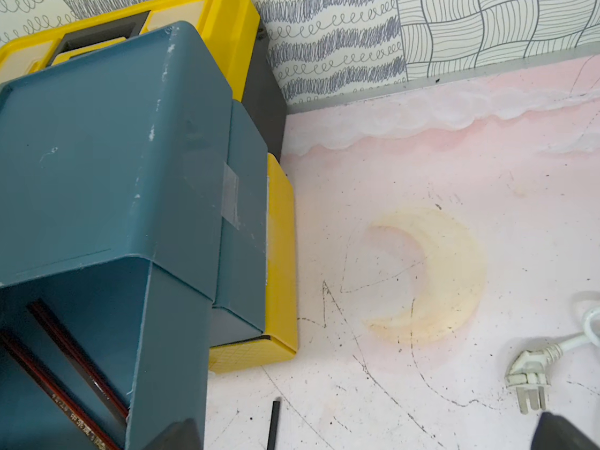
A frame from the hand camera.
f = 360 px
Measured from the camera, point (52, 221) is 0.24 m away.
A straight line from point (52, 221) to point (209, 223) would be 0.09 m long.
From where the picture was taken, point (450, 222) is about 0.38 m away.
